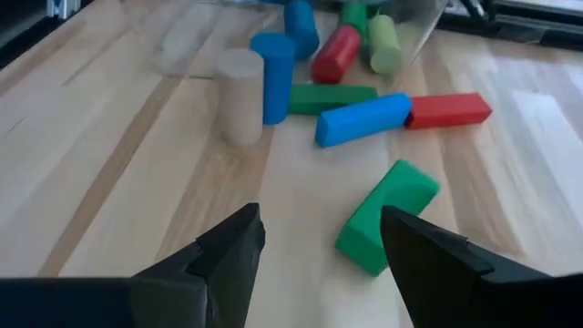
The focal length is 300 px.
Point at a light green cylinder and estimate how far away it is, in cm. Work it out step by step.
Location: (383, 41)
Opposite edges: (370, 45), (398, 43)
Size in the image = sqrt((398 - 370)^2 + (45 - 43)^2) = 28 px
Real size: about 2.5 cm
Distance = focal length * real size / size in the image = 300 * 2.5 / 28 = 26.8 cm
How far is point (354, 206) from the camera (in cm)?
19.3
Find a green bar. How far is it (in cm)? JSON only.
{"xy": [314, 98], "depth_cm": 23.2}
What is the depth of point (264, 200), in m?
0.19
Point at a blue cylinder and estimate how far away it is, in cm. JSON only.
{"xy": [274, 46], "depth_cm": 19.1}
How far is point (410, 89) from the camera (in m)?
0.28
